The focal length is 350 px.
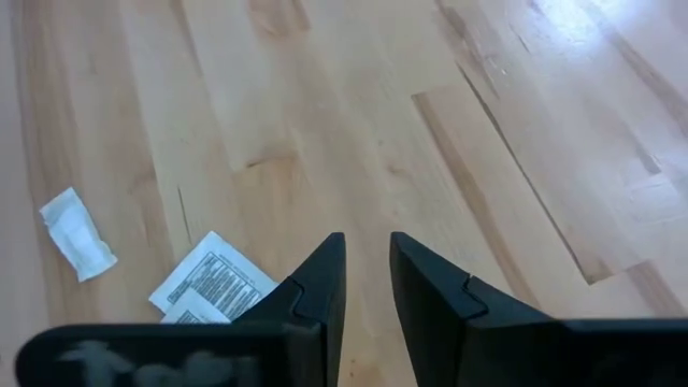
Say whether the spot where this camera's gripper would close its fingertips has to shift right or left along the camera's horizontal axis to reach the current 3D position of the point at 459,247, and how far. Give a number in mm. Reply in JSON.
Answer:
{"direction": "right", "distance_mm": 59}

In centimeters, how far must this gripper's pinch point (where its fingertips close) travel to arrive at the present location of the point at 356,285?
9.8

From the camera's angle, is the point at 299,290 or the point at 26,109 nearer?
the point at 299,290

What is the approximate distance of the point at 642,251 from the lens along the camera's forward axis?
0.209m

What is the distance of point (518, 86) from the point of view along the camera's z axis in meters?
0.248

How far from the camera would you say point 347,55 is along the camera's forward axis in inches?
10.06

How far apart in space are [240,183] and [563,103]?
227 millimetres

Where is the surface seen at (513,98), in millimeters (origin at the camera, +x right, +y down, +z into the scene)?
(119, -66, 245)

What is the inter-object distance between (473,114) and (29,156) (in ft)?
0.963

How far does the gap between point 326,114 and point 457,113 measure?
9.0 cm

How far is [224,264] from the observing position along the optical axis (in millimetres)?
202

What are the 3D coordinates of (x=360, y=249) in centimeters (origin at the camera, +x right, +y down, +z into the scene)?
(1.1, 3.4, 20.8)

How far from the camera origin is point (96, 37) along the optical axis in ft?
0.847

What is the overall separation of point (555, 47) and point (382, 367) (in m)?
0.255

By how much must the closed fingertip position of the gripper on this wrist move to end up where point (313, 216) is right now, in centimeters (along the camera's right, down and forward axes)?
(-2.8, -0.4, 10.5)

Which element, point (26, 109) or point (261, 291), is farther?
point (26, 109)

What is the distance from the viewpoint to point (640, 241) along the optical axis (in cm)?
21.1

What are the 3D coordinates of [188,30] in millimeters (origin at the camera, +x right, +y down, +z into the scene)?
(-115, -121, 261)

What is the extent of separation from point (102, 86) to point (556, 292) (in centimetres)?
32.2

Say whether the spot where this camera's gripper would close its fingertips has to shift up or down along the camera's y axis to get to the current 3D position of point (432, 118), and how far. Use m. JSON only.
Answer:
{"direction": "up", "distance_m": 0.068}

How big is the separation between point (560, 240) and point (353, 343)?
5.44 inches

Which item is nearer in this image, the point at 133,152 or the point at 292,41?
the point at 133,152

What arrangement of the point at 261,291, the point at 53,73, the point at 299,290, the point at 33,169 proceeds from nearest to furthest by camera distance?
the point at 299,290, the point at 261,291, the point at 33,169, the point at 53,73

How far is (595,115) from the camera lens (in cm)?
24.1

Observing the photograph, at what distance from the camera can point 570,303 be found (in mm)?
198

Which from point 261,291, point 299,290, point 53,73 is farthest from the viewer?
point 53,73

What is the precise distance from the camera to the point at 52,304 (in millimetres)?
195
